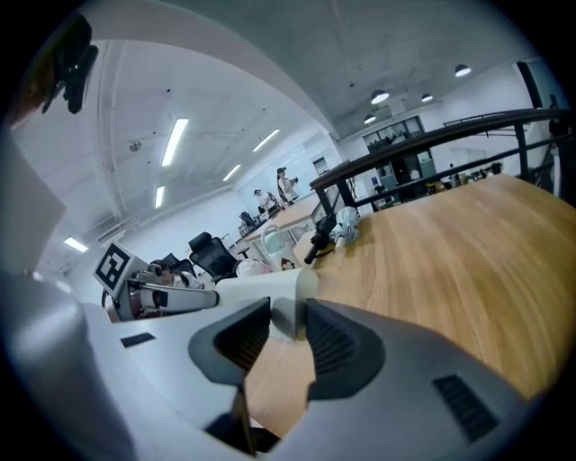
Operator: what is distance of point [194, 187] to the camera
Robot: 15.0 ft.
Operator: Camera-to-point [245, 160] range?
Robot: 17.6 ft.
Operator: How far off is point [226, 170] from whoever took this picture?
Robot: 18.1 ft.
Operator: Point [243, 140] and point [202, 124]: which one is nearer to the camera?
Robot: Point [202, 124].
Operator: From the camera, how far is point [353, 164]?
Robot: 2.1 ft.
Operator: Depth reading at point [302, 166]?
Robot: 15.7 ft.
